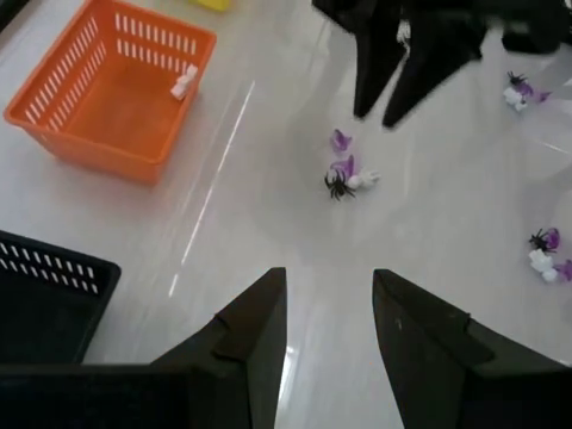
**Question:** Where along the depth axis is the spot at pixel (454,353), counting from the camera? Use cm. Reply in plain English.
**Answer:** That's 6.2 centimetres.

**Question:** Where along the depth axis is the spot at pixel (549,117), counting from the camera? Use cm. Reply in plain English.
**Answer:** That's 50.9 centimetres.

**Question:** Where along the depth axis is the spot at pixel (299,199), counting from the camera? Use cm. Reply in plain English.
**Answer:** That's 36.4 centimetres.

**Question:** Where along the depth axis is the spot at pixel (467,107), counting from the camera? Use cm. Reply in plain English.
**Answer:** That's 47.7 centimetres.

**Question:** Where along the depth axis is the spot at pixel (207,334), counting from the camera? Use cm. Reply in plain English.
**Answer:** That's 6.8 centimetres.

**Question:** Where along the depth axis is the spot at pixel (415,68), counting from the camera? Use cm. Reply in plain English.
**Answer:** That's 25.9 centimetres.

